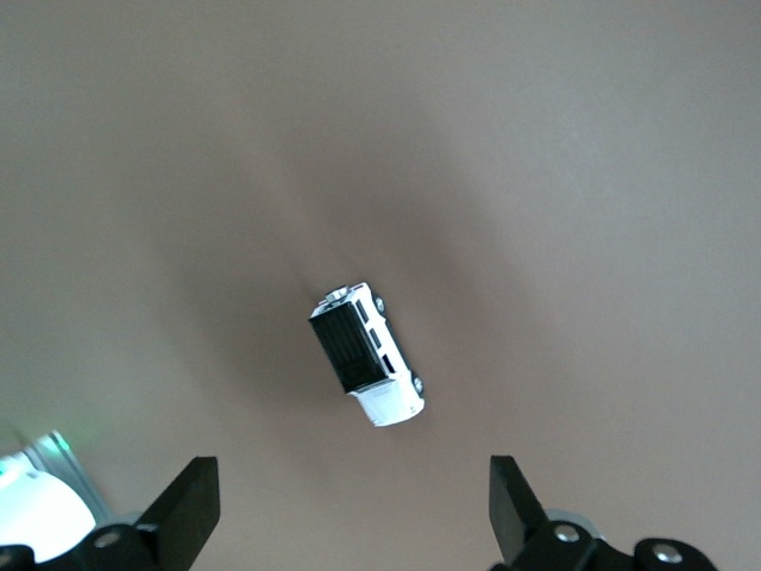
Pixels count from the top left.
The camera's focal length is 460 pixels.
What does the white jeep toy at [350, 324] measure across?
57 mm
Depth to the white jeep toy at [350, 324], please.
368 mm
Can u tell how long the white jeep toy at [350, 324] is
126 mm
